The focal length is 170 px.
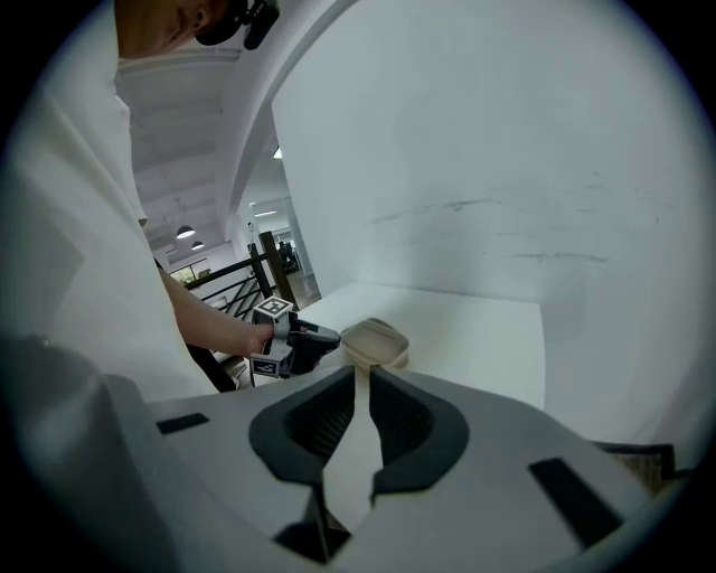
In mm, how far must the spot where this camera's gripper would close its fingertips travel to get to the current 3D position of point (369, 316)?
437

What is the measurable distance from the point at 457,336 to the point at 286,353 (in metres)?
0.370

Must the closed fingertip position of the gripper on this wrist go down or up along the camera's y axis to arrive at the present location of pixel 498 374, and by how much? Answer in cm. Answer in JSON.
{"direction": "down", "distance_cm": 11.5}

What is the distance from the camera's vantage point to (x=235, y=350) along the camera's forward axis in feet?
0.880

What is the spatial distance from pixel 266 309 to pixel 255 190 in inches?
177.45

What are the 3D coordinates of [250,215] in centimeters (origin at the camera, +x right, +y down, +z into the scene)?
(-255.0, -158.9, 339.2)

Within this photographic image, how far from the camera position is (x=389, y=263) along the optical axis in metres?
0.670

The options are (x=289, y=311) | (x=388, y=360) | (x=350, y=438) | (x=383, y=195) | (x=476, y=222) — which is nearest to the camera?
(x=350, y=438)

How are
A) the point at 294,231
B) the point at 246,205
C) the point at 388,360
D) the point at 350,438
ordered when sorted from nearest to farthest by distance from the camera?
the point at 350,438 → the point at 388,360 → the point at 246,205 → the point at 294,231

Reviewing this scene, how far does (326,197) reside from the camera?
0.779 m

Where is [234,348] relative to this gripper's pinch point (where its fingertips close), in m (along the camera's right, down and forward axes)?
(-0.231, 0.071, 0.161)

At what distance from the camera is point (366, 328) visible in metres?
0.409

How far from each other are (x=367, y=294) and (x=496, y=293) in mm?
457

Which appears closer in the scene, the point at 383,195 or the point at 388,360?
the point at 388,360

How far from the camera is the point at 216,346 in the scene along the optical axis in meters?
0.261

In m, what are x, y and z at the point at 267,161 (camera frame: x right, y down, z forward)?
(-1.967, -2.623, 2.916)

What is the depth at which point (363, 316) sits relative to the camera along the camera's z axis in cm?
54.8

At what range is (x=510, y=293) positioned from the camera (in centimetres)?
38.8

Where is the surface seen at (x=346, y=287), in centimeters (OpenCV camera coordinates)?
(-6.5, 1.8, 82.9)

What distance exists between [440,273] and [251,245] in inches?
124.36

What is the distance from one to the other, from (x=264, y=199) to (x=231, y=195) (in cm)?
162.5

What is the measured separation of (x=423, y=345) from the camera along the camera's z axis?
36.5 centimetres

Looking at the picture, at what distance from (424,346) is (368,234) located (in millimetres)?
491

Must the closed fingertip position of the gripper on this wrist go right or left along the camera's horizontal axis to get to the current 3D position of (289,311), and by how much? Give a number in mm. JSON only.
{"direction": "left", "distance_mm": 141}

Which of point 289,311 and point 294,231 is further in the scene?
point 294,231

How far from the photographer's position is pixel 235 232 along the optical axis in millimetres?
3805
